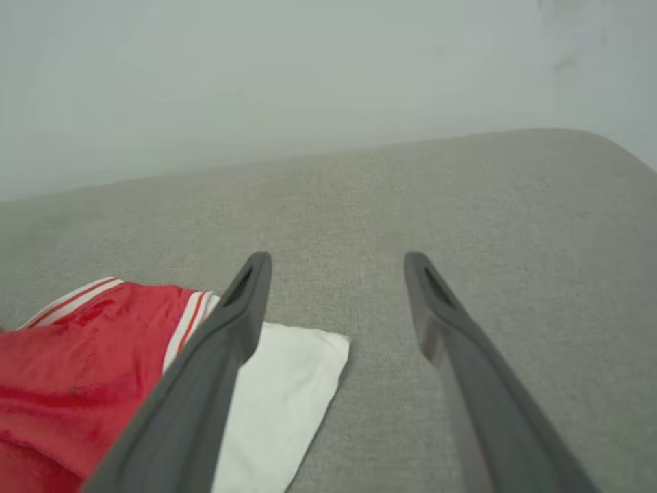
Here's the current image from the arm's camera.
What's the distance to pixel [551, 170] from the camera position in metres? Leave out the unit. 0.338
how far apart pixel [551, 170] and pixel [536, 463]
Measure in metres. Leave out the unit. 0.364
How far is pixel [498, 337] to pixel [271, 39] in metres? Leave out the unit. 0.505
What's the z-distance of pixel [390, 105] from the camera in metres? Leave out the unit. 0.558
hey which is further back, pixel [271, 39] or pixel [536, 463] pixel [271, 39]
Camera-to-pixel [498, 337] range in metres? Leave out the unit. 0.215
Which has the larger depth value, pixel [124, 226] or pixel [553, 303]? pixel [124, 226]
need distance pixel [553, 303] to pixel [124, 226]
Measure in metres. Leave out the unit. 0.419
